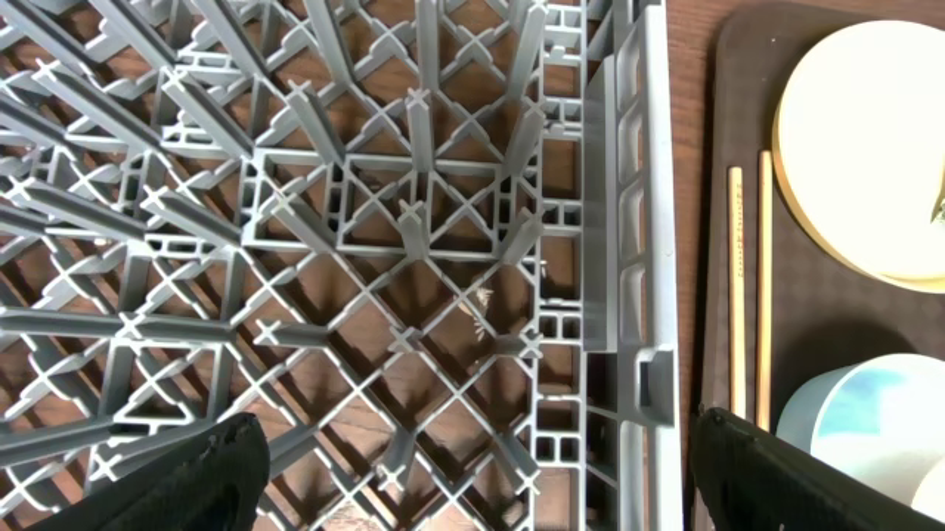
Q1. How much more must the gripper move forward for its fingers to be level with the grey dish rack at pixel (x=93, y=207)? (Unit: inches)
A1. 5.8

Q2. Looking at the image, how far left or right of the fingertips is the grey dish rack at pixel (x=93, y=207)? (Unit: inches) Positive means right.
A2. -7.2

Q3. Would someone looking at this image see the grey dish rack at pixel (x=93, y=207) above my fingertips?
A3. yes

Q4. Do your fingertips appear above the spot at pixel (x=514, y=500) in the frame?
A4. yes

